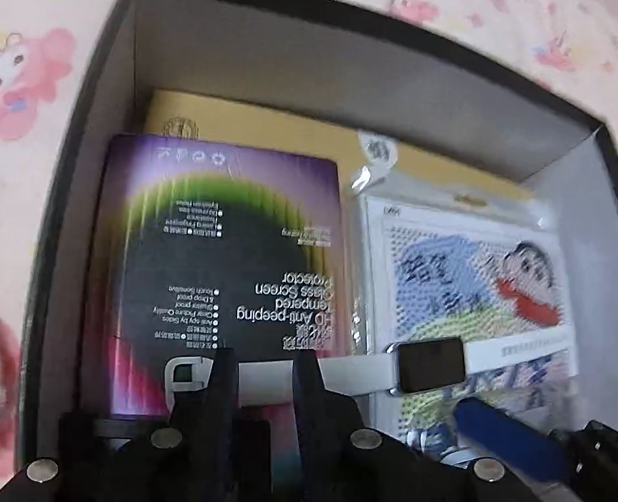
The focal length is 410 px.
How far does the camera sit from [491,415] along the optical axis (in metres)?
0.147

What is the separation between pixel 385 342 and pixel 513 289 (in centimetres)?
9.8

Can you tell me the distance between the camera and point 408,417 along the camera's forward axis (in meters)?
0.167

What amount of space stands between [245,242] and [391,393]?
0.295ft

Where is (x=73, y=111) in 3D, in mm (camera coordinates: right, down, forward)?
(-64, -39, 94)

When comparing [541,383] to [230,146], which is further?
[541,383]

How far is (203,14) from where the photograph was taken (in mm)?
148

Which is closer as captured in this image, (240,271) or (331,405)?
(331,405)

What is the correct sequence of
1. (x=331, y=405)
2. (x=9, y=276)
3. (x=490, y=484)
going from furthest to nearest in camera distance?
(x=9, y=276) > (x=331, y=405) > (x=490, y=484)

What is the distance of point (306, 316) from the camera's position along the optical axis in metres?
0.161

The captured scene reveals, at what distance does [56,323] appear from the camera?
91mm

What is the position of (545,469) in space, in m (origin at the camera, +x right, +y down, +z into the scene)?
(0.097, 0.085, 0.125)

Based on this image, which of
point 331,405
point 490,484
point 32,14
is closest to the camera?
point 490,484

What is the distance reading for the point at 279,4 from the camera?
14.8 cm

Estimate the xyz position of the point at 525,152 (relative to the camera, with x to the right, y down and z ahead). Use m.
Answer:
(0.153, -0.068, 0.250)

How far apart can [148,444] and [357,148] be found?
0.191 m

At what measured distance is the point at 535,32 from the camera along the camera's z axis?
1.393 ft

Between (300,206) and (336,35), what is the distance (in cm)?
8.0

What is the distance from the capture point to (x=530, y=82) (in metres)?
0.190

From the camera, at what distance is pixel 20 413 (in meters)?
0.068

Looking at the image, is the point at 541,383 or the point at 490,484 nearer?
the point at 490,484

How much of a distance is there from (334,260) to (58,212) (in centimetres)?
11.4

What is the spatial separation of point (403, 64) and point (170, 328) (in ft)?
0.526
